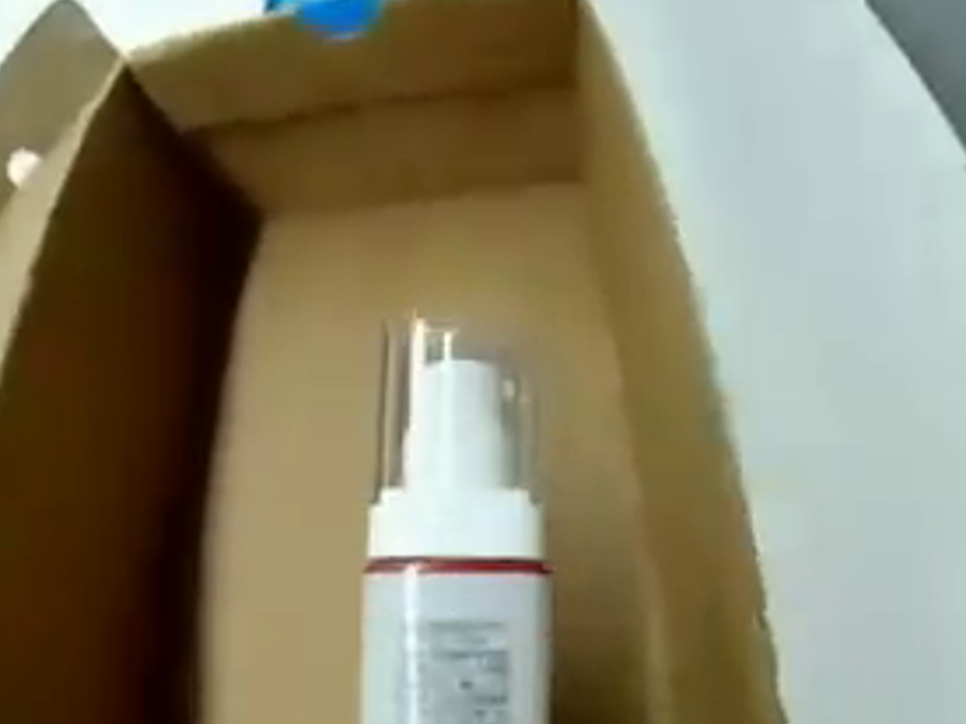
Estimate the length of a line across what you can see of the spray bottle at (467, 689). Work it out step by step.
True span ≈ 2.7 cm
Endpoints: (362, 689), (547, 689)
Span in pixels = 547 - 362 = 185 px
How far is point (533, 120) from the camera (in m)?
0.250
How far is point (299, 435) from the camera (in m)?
0.236
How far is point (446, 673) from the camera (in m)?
0.099
